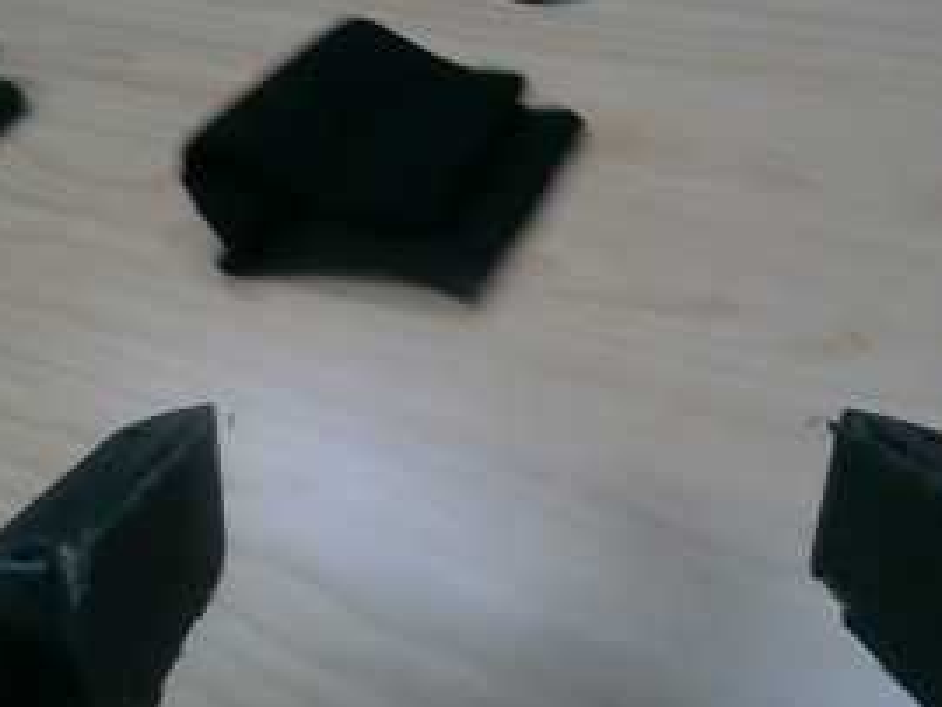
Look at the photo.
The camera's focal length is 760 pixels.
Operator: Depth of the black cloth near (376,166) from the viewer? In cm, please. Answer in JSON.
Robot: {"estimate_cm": 22.1}
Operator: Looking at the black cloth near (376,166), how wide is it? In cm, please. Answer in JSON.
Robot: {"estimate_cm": 9.3}
